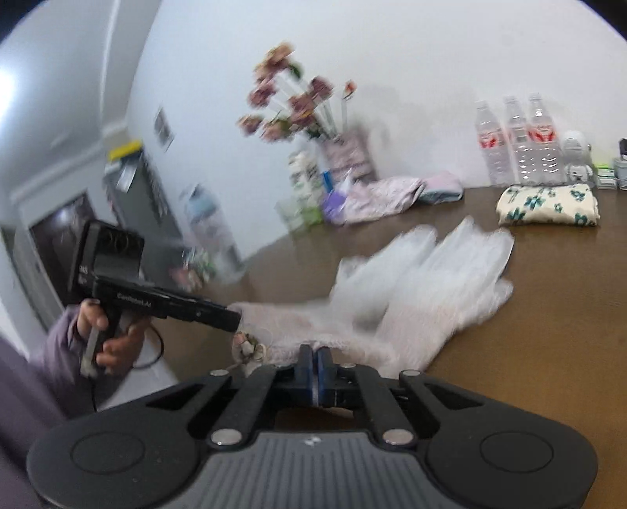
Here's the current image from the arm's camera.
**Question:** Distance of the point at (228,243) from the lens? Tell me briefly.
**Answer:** The estimated depth of the point at (228,243) from the camera is 631 millimetres.

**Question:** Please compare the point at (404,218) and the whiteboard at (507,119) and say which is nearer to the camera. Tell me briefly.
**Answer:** I can't answer that: there isn't a whiteboard in the photo.

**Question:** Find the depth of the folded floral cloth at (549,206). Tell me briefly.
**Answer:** The estimated depth of the folded floral cloth at (549,206) from the camera is 324 millimetres.

